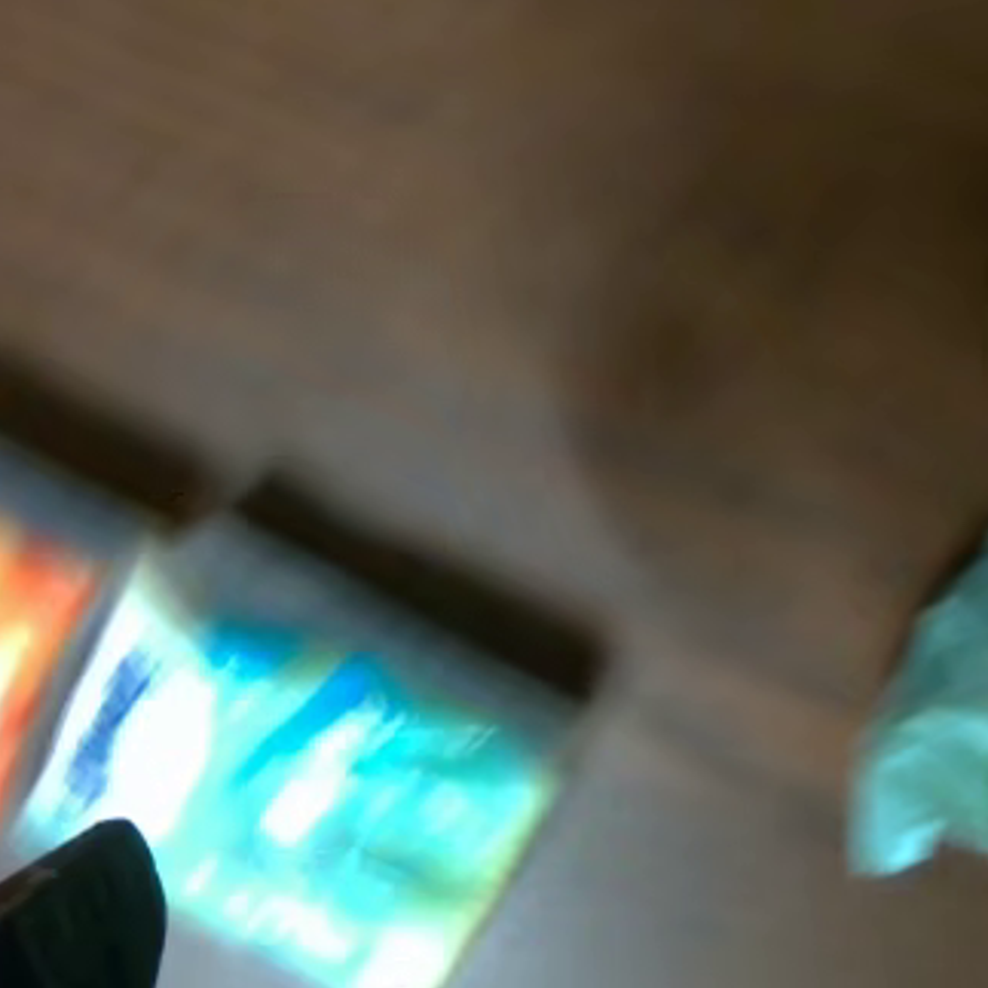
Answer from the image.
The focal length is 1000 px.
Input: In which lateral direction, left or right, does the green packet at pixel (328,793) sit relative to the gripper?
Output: left
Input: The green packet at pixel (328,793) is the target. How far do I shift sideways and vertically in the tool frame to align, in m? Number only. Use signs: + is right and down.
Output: -0.045, 0.028
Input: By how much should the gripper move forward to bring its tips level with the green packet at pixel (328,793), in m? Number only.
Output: 0.045
